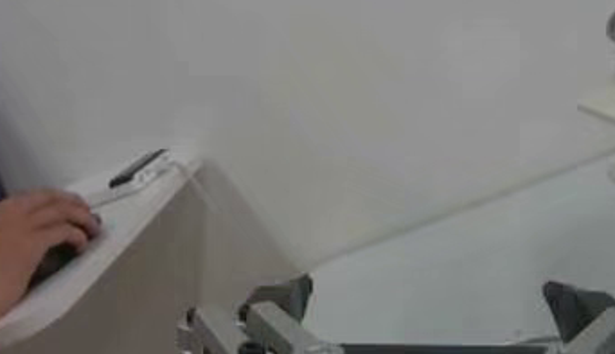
From this vantage point, how far off is the point at (588,187)? In centimetres, please. Round it.
64 centimeters

Less than 140 centimeters between the lens and the point at (31,175)?
yes

How far away from the viewer does the point at (250,225) sit? In centimetres, please. Round it.
81 centimeters

From the camera, how far is the point at (405,261)? In centimetres, please. Round it.
69 centimeters

Work out how far the point at (423,295) is from the point at (588,187). In centimetres, please. Round it.
23 centimeters

In three-dimensional space, how far apart are the point at (250,225) and the point at (31,175)? In centimetres, please. Round it.
29 centimeters

How far does the point at (423,295) lie from the point of view of this shot? In centimetres, please. Round it.
62 centimeters

between the point at (51,112) and the point at (468,6) which is further from camera
the point at (51,112)

